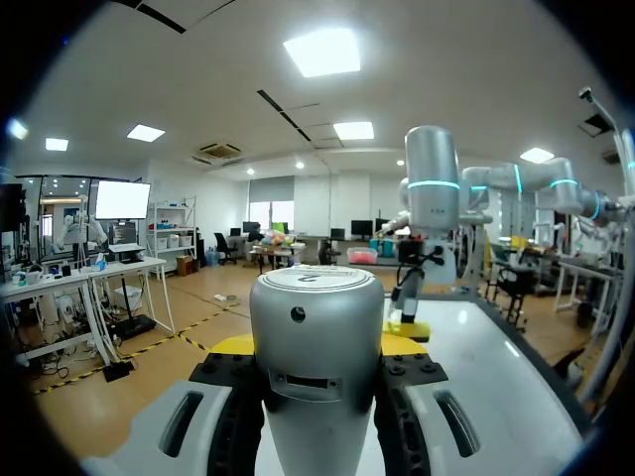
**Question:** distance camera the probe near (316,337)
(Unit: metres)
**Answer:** It's about 0.06 m away.

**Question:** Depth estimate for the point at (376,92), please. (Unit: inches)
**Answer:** It's roughly 77 in from the lens.

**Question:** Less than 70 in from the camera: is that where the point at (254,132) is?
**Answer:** No.

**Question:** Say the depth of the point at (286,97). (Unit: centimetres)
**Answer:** About 210 cm from the camera.

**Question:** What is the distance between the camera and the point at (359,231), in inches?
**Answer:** Looks like 178 in.

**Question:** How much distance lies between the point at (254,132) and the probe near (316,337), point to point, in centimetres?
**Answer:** About 371 cm.

